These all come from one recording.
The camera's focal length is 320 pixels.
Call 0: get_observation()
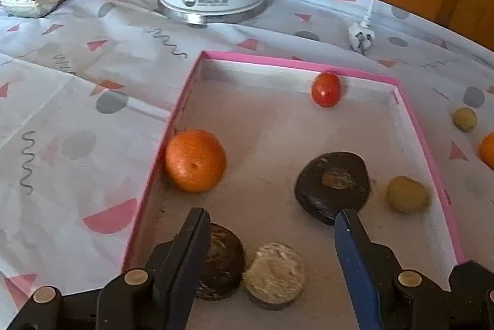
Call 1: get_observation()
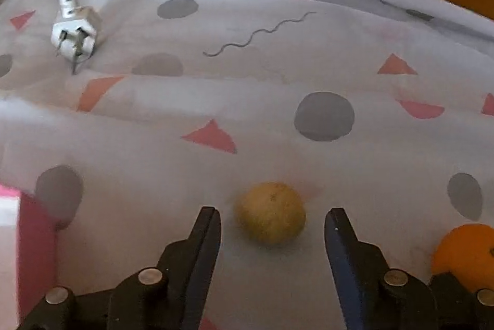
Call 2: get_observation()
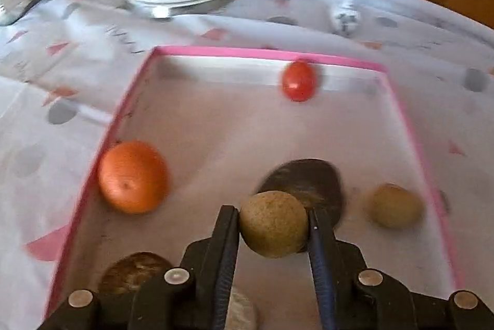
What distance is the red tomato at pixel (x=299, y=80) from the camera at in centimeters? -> 22.9
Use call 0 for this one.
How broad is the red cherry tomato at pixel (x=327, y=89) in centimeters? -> 2.8
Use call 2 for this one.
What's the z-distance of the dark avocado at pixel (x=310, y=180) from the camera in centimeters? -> 15.9
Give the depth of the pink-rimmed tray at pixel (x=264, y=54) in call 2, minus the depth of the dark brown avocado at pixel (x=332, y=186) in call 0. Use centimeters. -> 5.2
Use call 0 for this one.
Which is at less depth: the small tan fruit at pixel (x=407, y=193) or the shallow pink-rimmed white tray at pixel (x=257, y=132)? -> small tan fruit
